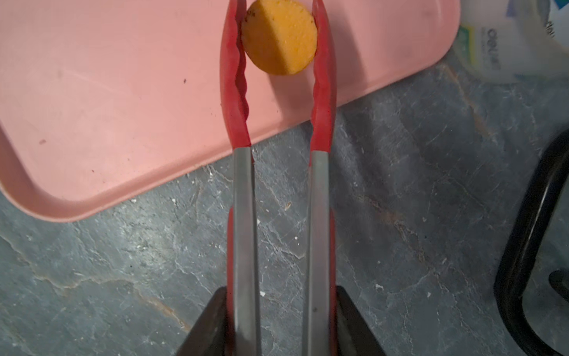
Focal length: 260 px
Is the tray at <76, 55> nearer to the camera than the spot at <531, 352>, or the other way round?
The tray at <76, 55>.

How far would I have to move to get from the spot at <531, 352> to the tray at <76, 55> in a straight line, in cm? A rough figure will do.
38 centimeters.

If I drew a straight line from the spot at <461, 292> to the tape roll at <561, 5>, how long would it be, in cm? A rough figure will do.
22 centimeters.

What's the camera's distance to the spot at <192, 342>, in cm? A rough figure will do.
7 centimeters.

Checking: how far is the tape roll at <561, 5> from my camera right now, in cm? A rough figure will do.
19 centimeters.

